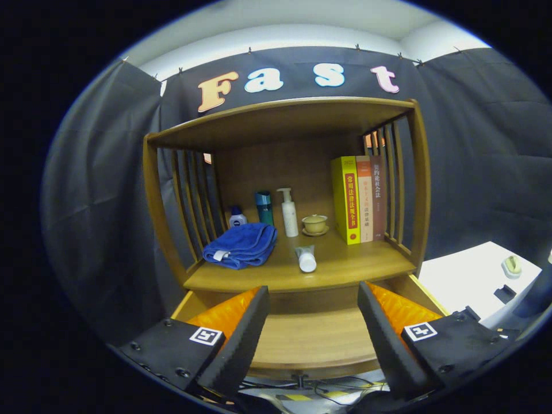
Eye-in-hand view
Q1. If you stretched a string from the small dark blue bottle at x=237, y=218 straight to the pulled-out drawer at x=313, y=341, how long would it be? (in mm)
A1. About 506 millimetres

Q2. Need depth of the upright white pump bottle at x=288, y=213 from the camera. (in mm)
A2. About 633 millimetres

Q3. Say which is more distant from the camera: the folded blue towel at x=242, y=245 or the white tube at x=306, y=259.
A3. The folded blue towel

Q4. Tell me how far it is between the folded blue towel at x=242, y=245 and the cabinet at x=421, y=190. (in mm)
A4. About 434 millimetres

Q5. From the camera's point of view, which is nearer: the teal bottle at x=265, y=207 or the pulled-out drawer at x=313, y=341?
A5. The pulled-out drawer

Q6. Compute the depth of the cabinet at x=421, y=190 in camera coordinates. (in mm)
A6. About 274 millimetres

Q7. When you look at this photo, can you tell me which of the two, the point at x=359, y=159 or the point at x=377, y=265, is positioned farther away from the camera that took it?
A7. The point at x=359, y=159

